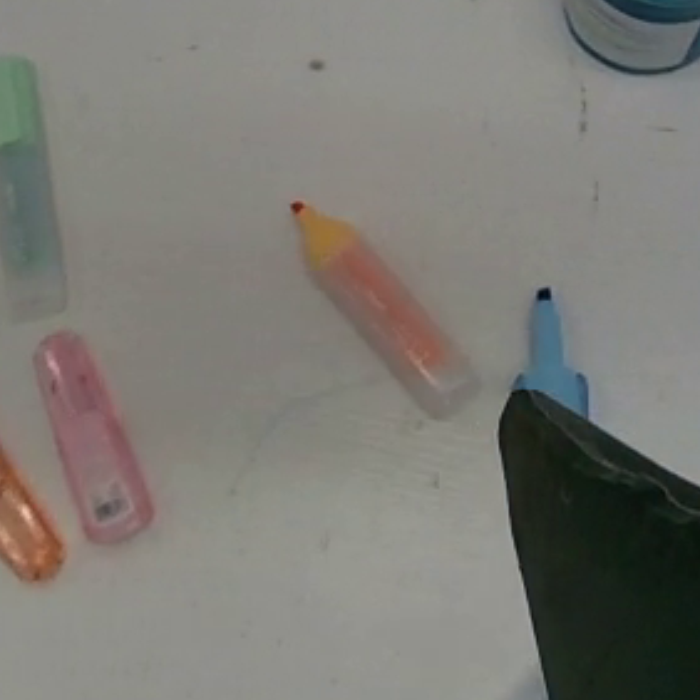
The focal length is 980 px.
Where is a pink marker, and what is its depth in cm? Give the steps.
Location: (107, 482)
Opposite edges: (54, 337), (126, 538)
Size in pixels = sqrt((126 - 54)**2 + (538 - 337)**2) = 214 px
Real size ~ 8.5 cm
Distance from the camera = focal length * real size / size in pixels = 980 * 8.5 / 214 = 38.9 cm
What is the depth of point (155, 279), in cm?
39.9
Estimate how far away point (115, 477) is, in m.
0.37
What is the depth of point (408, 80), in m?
0.41
